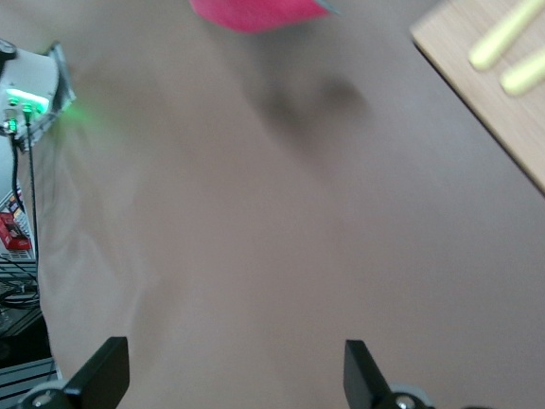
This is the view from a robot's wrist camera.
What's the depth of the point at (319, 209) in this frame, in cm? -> Roughly 51.2 cm.
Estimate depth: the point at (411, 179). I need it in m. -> 0.461 m or so.
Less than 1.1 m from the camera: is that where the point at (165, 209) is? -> Yes.
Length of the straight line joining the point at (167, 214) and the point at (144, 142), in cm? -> Estimated: 15.7 cm.
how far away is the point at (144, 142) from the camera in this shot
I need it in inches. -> About 27.3 in.
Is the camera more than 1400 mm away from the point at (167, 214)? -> No.
